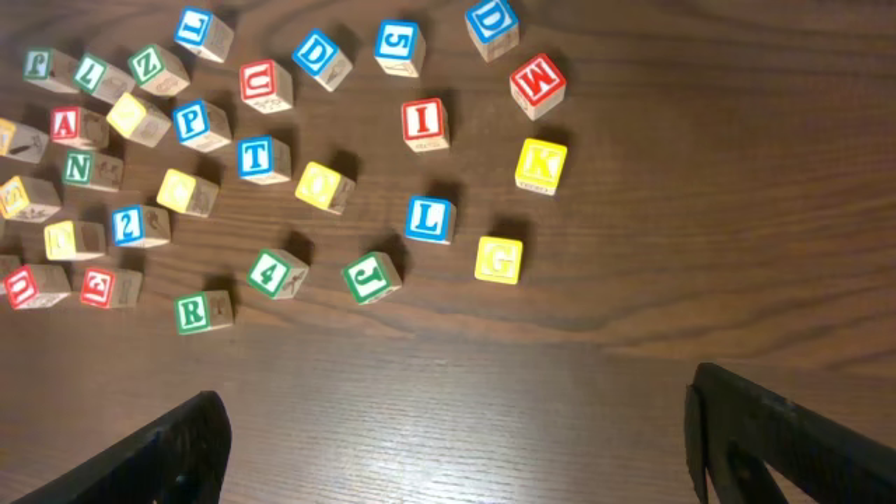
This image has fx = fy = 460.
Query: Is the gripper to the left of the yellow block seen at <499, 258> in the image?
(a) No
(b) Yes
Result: (b) Yes
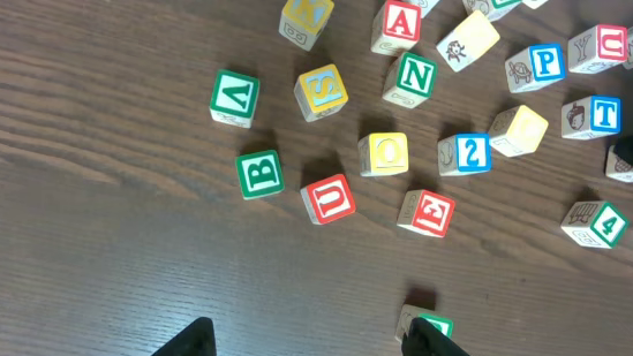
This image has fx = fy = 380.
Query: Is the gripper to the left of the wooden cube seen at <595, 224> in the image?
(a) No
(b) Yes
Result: (b) Yes
